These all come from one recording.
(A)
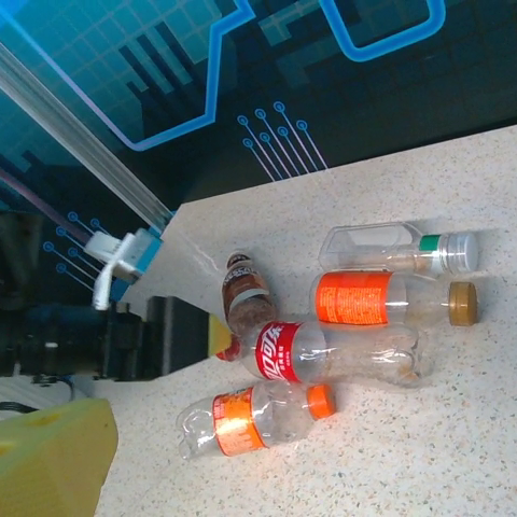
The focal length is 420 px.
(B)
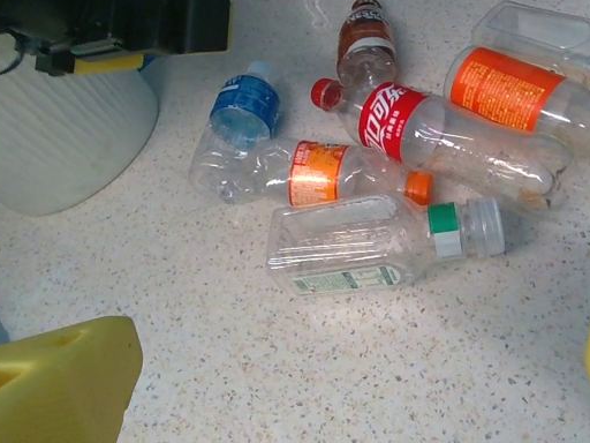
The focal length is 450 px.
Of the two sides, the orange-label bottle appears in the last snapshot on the right.
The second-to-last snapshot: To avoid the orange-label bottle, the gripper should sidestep left.
